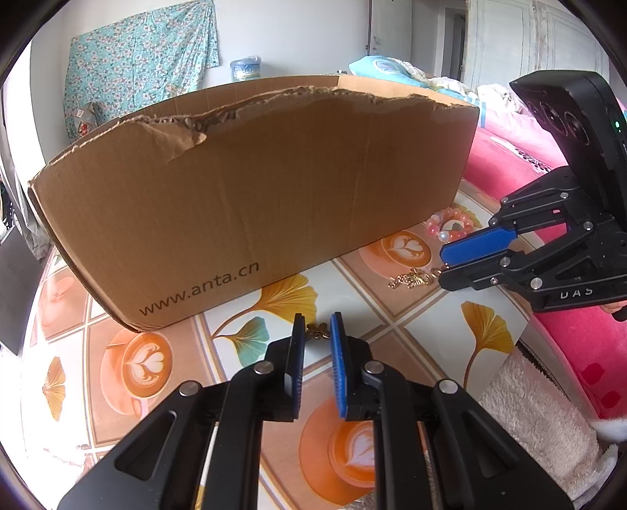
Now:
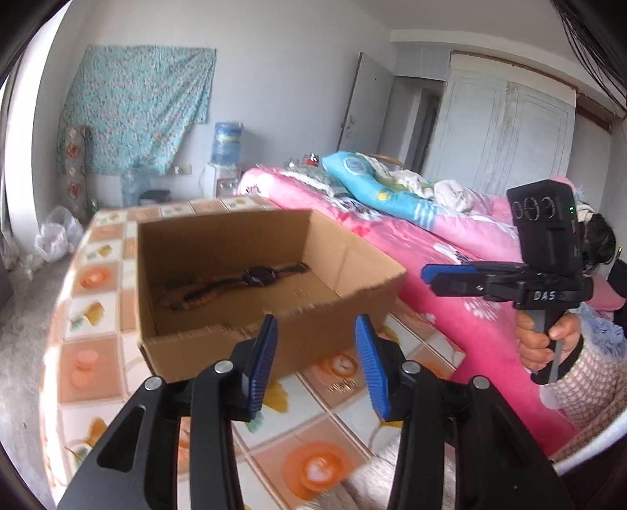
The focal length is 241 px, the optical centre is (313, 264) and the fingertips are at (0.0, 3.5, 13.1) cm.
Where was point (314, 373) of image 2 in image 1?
[364, 259]
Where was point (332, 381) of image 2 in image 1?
[393, 271]
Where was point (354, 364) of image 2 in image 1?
[426, 246]
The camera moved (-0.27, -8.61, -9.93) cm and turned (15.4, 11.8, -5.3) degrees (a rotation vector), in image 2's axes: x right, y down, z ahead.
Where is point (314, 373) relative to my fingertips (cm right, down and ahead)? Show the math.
In image 1: (364, 259)
Lens distortion: too large to triangulate
Depth ≈ 26.7 cm
Right of the camera ≈ 0.1 cm
Down from the camera ≈ 13.0 cm
Offset = (right, down, depth) - fingertips = (0.1, 13.0, 26.7) - (0.0, 3.5, 13.1) = (0.1, 9.5, 13.6) cm
Between the fingers? no
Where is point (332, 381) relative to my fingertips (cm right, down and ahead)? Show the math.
In image 1: (393, 271)
Lens distortion: too large to triangulate
Depth ≈ 26.2 cm
Right of the camera ≈ 2.2 cm
Down from the camera ≈ 13.8 cm
Offset = (right, down, depth) - fingertips = (2.2, 13.8, 26.2) - (0.0, 3.5, 13.1) = (2.2, 10.3, 13.1) cm
Between the fingers? no
